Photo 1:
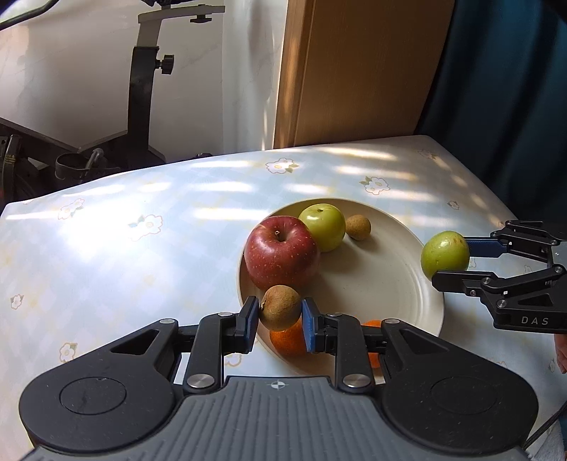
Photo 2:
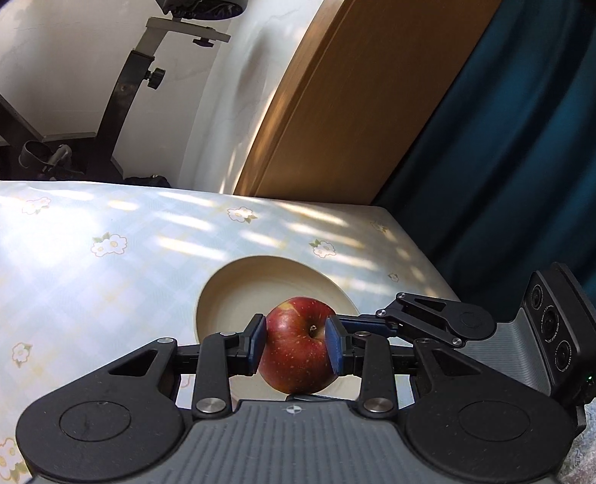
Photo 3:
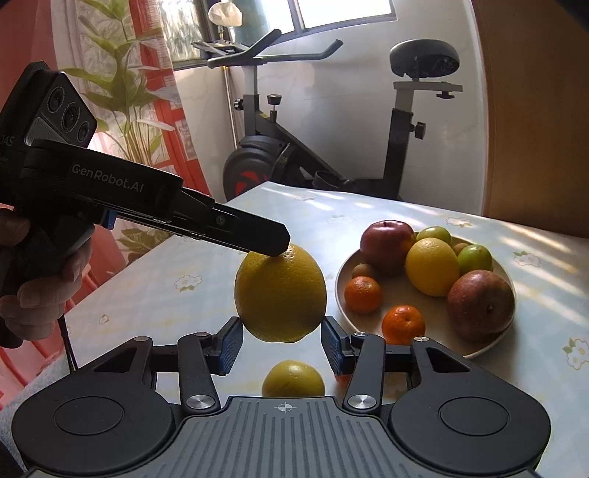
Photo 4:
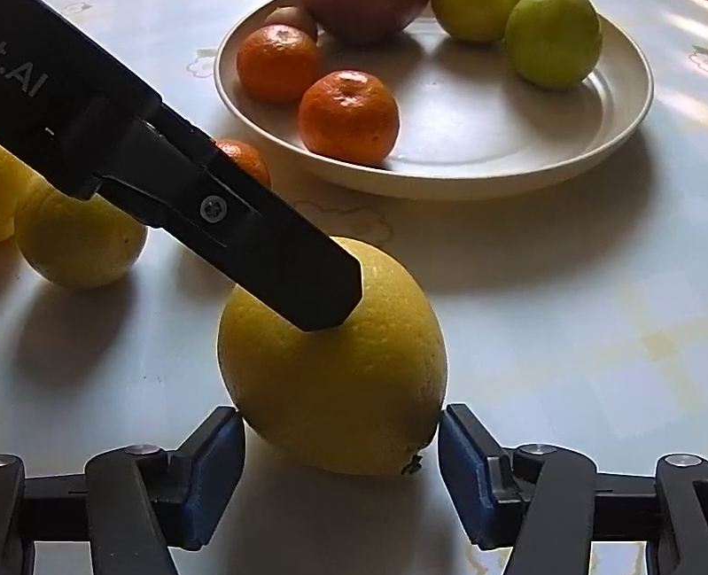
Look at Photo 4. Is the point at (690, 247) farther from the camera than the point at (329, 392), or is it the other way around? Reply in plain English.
The point at (690, 247), it's more distant.
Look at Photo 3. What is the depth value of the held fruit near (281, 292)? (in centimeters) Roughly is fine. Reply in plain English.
It's 13 centimeters away.
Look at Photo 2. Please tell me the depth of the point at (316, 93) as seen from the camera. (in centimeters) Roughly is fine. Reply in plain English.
41 centimeters from the camera.
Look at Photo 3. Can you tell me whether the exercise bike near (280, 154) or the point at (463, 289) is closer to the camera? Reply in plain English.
Pretty sure it's the point at (463, 289).
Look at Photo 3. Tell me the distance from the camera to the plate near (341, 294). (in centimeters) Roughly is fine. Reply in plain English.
It's roughly 27 centimeters from the lens.
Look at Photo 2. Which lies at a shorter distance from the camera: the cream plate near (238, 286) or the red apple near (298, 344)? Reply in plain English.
It's the red apple.
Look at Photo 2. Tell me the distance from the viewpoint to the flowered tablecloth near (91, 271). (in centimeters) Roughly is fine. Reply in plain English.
24 centimeters or so.
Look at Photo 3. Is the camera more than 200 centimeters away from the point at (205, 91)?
nope
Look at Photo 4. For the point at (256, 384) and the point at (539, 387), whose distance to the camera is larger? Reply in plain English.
The point at (539, 387), I'd say.
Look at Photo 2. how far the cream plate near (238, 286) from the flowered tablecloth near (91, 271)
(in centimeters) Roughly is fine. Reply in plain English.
About 17 centimeters, straight-line.
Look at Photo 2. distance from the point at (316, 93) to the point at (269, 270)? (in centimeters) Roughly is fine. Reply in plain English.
It's about 28 centimeters.
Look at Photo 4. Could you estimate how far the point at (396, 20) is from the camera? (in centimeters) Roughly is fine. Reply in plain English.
Maybe 31 centimeters.
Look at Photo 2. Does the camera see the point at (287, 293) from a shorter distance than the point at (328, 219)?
yep
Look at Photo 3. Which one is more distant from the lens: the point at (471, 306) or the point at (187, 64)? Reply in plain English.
My answer is the point at (187, 64).
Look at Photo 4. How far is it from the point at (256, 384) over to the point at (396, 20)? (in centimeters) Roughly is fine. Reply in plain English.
Best guess: 23 centimeters.
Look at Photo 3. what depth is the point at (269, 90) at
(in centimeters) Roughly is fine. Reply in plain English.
Its depth is about 115 centimeters.
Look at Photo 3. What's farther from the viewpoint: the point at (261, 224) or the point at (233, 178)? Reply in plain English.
Looks like the point at (233, 178).
